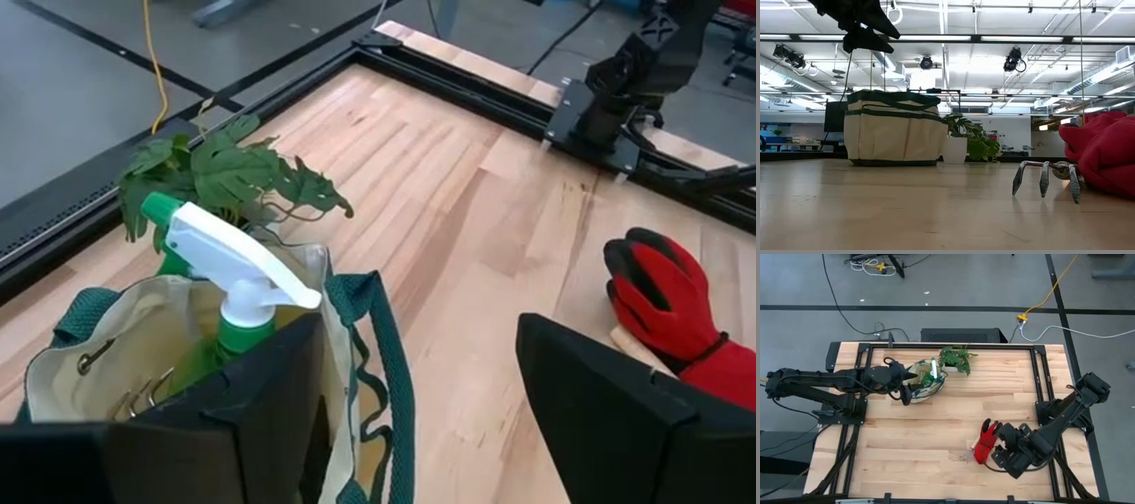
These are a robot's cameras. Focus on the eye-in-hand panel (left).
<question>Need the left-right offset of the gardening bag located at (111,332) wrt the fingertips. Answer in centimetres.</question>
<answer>13.3 cm to the left.</answer>
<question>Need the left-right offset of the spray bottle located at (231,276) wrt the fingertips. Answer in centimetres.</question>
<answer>7.8 cm to the left.</answer>
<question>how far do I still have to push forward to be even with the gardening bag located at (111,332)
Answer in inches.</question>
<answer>About 3.3 in.</answer>
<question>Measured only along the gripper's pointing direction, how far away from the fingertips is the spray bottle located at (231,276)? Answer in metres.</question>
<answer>About 0.093 m.</answer>
